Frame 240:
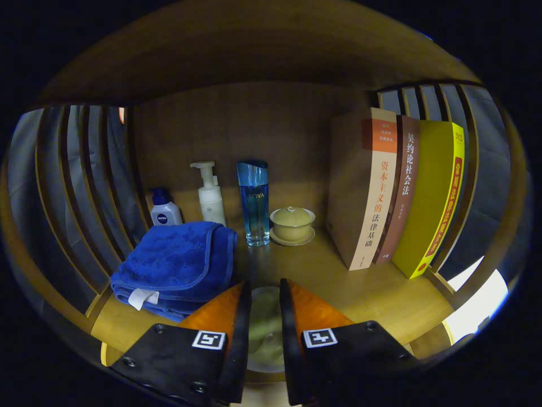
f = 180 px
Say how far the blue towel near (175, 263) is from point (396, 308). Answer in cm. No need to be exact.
Approx. 32 cm.
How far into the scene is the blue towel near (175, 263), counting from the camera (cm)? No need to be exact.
Approx. 20 cm.
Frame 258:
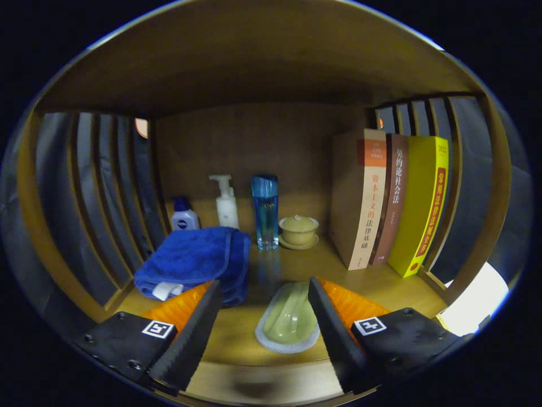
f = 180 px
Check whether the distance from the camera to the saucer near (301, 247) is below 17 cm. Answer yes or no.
No.
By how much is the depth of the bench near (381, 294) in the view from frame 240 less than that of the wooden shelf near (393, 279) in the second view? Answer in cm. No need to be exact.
5 cm.
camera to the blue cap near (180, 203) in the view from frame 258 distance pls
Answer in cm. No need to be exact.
Approx. 40 cm.
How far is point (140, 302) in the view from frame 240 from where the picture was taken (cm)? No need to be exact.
Approx. 15 cm.
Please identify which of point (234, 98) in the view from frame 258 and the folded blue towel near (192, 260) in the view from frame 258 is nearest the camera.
The folded blue towel near (192, 260) in the view from frame 258.
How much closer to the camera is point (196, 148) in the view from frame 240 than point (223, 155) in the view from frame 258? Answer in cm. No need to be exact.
6 cm.
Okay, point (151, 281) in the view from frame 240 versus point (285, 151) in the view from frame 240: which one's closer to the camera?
Point (151, 281) in the view from frame 240.
